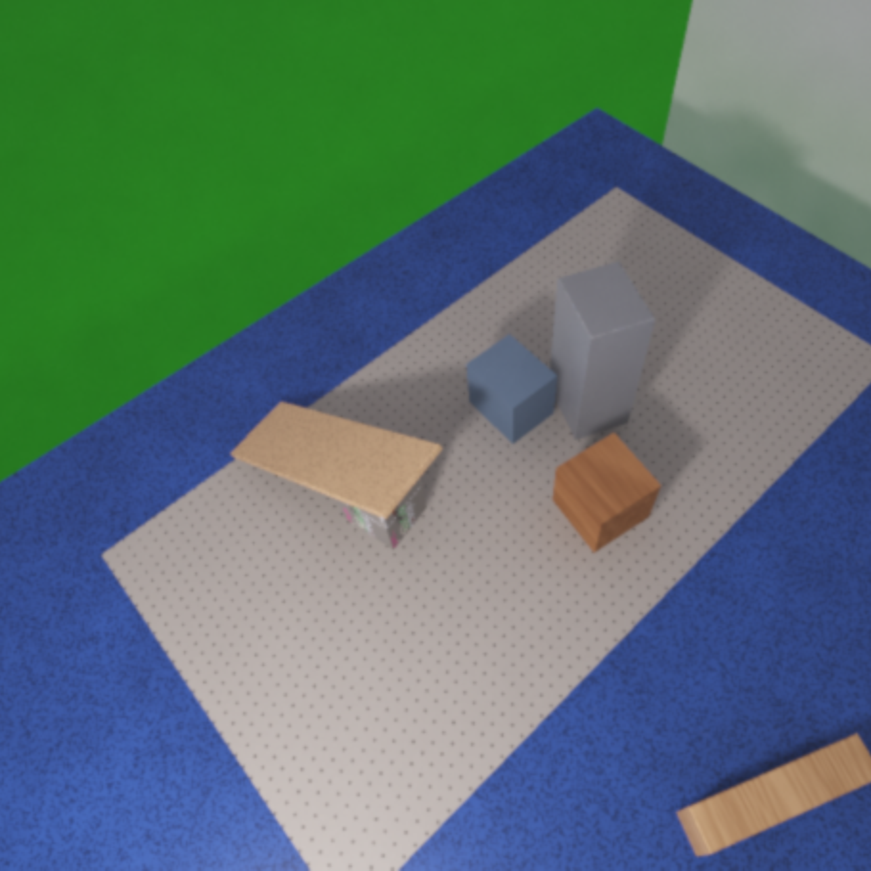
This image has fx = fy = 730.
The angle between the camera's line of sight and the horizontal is 58 degrees.
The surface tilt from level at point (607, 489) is 0 degrees.
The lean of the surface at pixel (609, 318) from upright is 90 degrees.
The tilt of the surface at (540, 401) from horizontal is 89 degrees.
